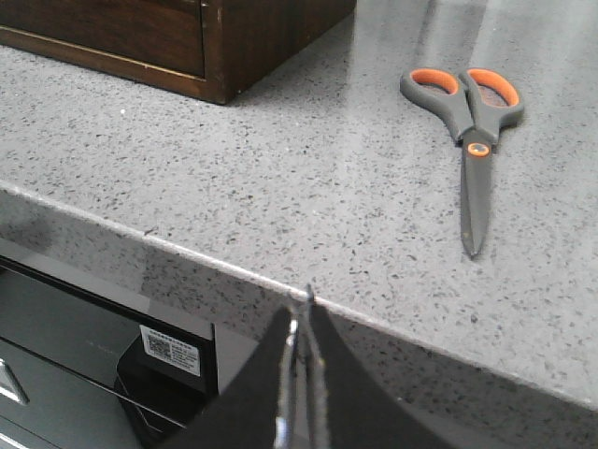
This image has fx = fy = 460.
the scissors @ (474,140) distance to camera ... 0.269 m.
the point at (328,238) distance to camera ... 0.205 m.
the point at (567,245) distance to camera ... 0.213 m.
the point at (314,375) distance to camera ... 0.084 m.
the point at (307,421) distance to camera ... 0.105 m.
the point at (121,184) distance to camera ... 0.223 m.
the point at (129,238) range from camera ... 0.200 m.
